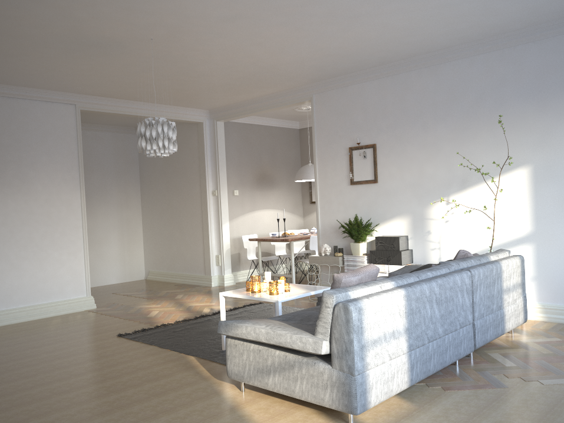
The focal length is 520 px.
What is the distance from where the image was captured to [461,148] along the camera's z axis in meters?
5.51

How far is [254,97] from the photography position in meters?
7.45

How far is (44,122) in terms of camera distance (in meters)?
6.50

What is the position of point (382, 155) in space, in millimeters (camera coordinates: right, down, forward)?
(1192, -658, 6188)

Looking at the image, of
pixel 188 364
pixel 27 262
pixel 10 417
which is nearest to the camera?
pixel 10 417

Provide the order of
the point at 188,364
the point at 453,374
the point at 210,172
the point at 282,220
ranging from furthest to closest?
the point at 282,220 → the point at 210,172 → the point at 188,364 → the point at 453,374

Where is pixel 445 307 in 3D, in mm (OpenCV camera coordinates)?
(1094, 645, 3487)

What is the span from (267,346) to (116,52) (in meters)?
3.37

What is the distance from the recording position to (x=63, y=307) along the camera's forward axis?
6.56m

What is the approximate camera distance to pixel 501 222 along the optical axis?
525cm

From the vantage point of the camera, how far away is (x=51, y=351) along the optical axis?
15.6ft

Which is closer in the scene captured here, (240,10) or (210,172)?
(240,10)

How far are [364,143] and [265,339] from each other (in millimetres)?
3765

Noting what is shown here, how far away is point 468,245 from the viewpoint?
5.50 meters

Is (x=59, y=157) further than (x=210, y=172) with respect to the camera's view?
No

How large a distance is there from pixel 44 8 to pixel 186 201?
16.2 feet

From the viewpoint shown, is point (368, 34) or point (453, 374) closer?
point (453, 374)

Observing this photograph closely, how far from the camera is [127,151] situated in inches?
374

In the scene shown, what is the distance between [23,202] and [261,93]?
10.9ft

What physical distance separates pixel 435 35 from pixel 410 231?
2142mm

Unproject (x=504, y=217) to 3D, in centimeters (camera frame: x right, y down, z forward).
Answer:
(223, 6, 523)

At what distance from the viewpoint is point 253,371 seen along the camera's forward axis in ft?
10.8

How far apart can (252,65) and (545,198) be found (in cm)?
329
